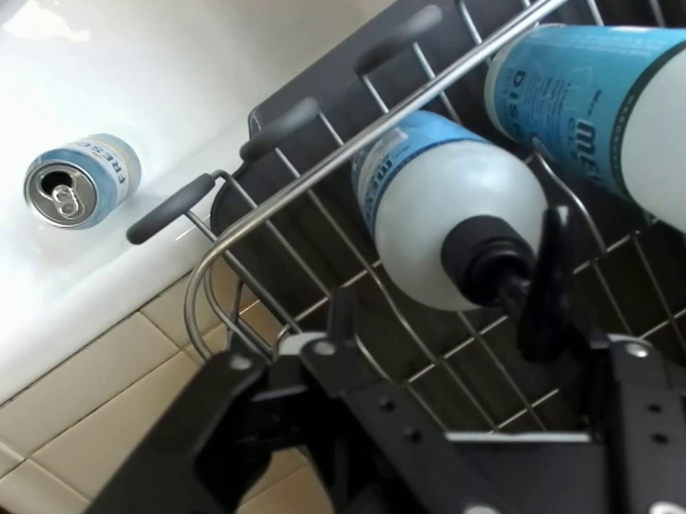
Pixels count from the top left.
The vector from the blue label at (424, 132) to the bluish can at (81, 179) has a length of 11.9 inches.
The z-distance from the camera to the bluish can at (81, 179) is 16.2 inches.
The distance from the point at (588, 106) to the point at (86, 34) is 17.6 inches.
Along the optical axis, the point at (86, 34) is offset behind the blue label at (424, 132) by 10.0 inches.
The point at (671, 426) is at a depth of 3.5 inches.
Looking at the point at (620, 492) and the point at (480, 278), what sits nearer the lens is the point at (620, 492).
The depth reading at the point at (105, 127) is 19.9 inches.
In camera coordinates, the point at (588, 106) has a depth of 7.8 inches.
